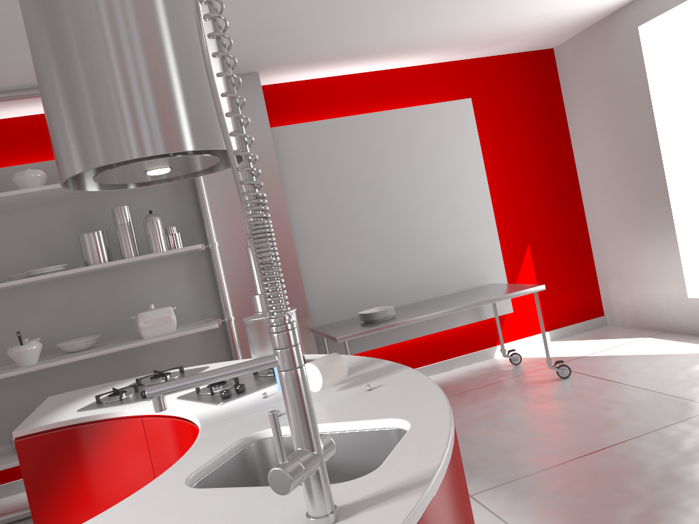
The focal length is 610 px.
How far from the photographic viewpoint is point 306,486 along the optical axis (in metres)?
0.88

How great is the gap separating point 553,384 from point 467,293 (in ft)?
2.95

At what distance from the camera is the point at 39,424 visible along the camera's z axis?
6.71 ft

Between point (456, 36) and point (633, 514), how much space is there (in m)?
3.48

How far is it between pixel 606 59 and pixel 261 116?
2.85 meters

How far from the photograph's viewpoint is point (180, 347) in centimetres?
428

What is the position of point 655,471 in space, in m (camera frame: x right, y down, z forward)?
(1.35, 0.92, 2.67)

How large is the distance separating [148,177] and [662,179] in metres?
3.98

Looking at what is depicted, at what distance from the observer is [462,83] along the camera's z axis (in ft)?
17.3

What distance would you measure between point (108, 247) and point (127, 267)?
432 millimetres

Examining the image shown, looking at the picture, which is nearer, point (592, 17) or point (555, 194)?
point (592, 17)

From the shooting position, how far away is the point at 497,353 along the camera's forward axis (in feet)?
17.4

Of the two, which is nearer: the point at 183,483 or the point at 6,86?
the point at 183,483

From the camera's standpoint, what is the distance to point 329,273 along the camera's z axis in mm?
4599

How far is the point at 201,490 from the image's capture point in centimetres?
112

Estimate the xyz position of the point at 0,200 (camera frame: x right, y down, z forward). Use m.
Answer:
(-2.06, -0.36, 3.57)

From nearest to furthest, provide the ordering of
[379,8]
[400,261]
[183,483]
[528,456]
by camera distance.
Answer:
1. [183,483]
2. [528,456]
3. [379,8]
4. [400,261]

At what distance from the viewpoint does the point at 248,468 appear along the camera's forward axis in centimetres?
139

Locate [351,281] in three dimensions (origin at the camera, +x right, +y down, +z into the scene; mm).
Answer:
(18, 149, 4646)

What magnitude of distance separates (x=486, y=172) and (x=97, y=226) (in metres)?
3.20

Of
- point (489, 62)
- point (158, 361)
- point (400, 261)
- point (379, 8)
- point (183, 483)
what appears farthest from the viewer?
point (489, 62)

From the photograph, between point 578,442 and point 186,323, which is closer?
point 578,442

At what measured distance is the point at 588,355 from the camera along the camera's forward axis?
4728mm
